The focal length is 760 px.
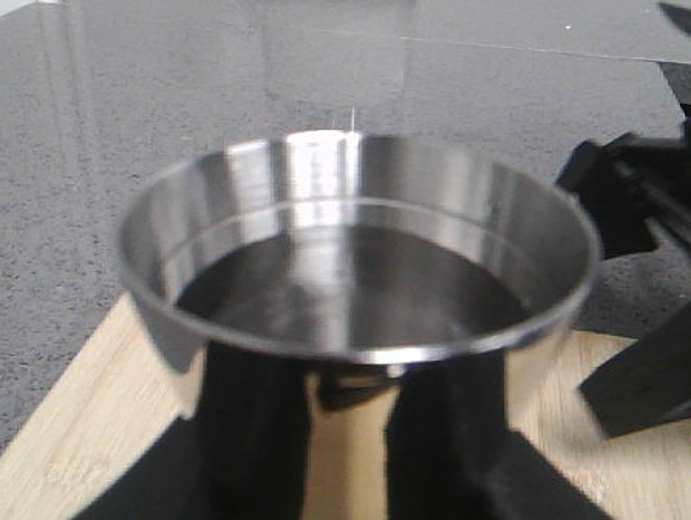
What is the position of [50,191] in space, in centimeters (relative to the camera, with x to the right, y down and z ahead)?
(-17.1, -4.0, 44.0)

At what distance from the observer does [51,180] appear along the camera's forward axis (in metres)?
0.451

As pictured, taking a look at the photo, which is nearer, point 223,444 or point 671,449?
point 223,444

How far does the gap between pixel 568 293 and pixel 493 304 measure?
0.051ft

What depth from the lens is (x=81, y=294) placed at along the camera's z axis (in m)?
0.359

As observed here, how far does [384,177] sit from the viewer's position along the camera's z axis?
9.3 cm

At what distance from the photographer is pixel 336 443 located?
63 mm

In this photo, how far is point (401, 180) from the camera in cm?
9.2

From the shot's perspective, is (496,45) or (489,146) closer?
(489,146)

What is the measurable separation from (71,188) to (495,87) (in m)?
0.358

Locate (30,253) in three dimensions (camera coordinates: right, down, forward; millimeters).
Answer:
(-158, -4, 386)

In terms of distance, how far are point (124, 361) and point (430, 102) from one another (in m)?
0.371

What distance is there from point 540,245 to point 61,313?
0.994 feet

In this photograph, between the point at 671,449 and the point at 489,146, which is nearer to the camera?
the point at 671,449

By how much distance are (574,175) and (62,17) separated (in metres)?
0.582

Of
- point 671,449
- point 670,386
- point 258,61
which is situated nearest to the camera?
point 670,386

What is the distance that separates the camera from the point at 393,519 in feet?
0.237

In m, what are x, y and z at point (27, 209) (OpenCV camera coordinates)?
(-0.175, -0.028, 0.420)

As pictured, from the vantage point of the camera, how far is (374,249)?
0.095 meters

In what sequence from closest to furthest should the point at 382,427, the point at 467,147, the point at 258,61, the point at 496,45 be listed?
1. the point at 382,427
2. the point at 467,147
3. the point at 258,61
4. the point at 496,45

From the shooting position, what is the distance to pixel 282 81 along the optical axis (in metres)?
0.618

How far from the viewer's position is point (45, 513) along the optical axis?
23.9 cm

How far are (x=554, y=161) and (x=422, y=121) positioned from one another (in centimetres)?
10.3
